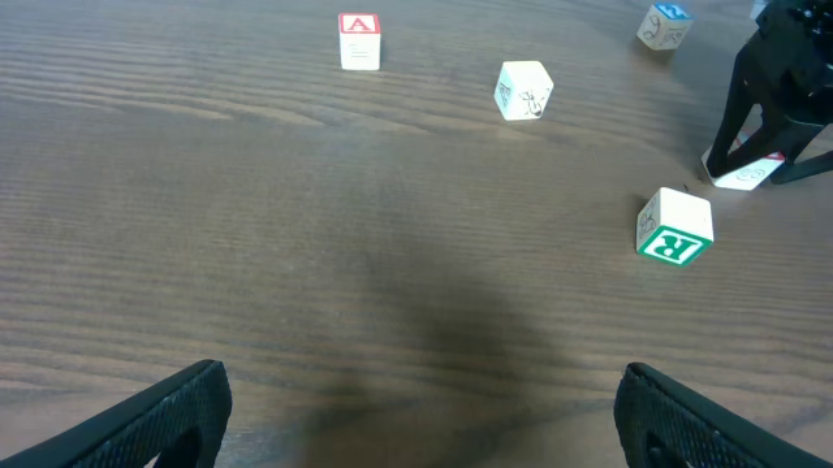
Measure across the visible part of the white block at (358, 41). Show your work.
Actual size: about 2.9 cm
Opposite edges: (340, 41), (379, 41)
Size in the image = 379 - 340 = 39 px
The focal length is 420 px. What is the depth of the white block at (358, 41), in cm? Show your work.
Distance from the camera = focal length * actual size / size in the image = 420 * 2.9 / 39 = 31.2 cm
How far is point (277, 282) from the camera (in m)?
0.22
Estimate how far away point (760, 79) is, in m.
0.23
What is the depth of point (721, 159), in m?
0.28
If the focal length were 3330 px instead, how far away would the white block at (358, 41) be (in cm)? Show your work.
Distance from the camera = focal length * actual size / size in the image = 3330 * 2.9 / 39 = 247.6 cm
